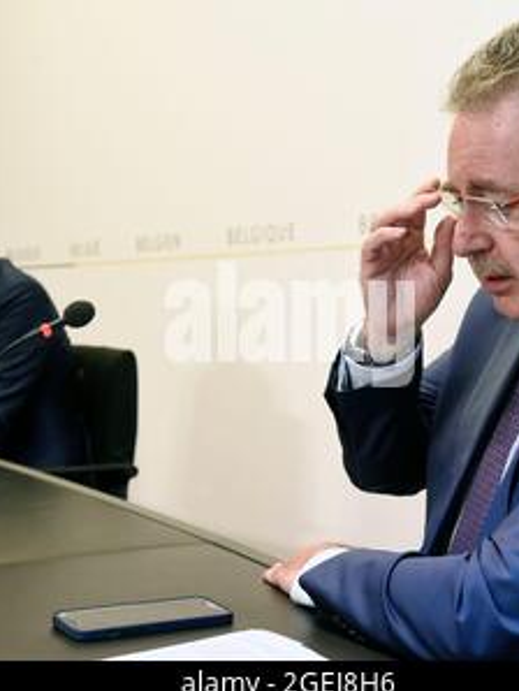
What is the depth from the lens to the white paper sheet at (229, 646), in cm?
100.1
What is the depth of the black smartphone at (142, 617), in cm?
109.0
